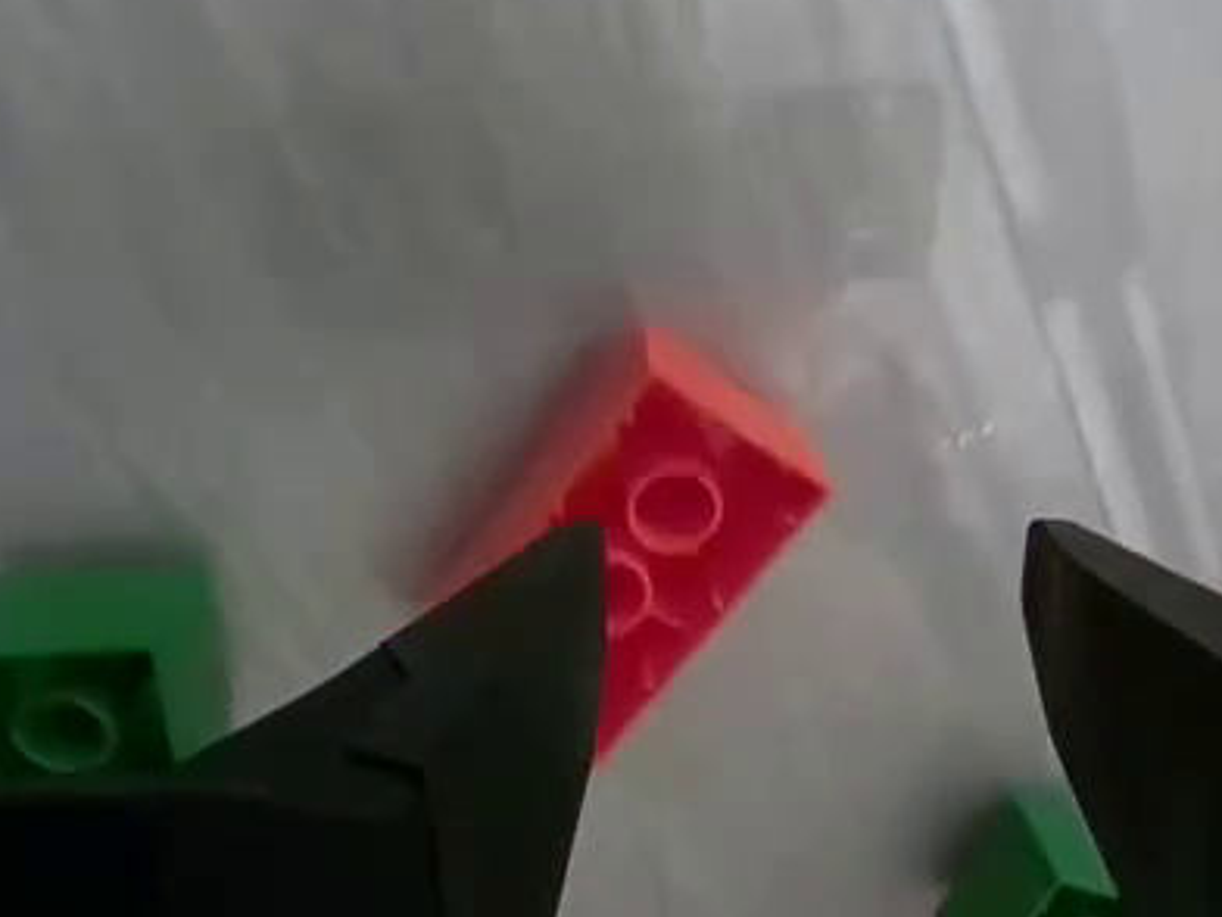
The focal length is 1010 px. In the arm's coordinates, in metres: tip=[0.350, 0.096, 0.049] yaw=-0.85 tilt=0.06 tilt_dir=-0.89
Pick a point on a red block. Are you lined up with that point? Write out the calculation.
Red block: pixel (653, 525)
Going straight down, the gripper lands at: (789, 454)
Error right in the image ≈ -0.018 m
Error up in the image ≈ -0.008 m
Image right, in the arm's axes = (cos(yaw), sin(yaw)) = (cos(-0.85), sin(-0.85)) = (0.660, -0.751)
Image up, in the arm's axes = (-sin(yaw), cos(yaw)) = (0.751, 0.660)
Move = error right * image right + error up * image up = -0.018 * (0.660, -0.751) + (-0.008) * (0.751, 0.660) = (-0.018, 0.008) m
New position = tip + move = (0.350, 0.096) + (-0.018, 0.008) = (0.332, 0.104) m
Distance to move = sqrt((-0.018)^2 + 0.008^2) = 0.01970 m
Lined up (within 0.02 m)? 0.01970 < 0.02, so yes
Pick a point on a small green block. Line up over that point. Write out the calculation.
Small green block: pixel (63, 665)
Going straight down, the gripper lands at: (789, 454)
Error right in the image ≈ -0.099 m
Error up in the image ≈ -0.028 m
Image right, in the arm's axes = (cos(yaw), sin(yaw)) = (cos(-0.85), sin(-0.85)) = (0.660, -0.751)
Image up, in the arm's axes = (-sin(yaw), cos(yaw)) = (0.751, 0.660)
Move = error right * image right + error up * image up = -0.099 * (0.660, -0.751) + (-0.028) * (0.751, 0.660) = (-0.086, 0.056) m
New position = tip + move = (0.350, 0.096) + (-0.086, 0.056) = (0.264, 0.152) m
Distance to move = sqrt((-0.086)^2 + 0.056^2) = 0.103 m
Lined up before the move (within 0.02 m)? 0.103 >= 0.02, so no
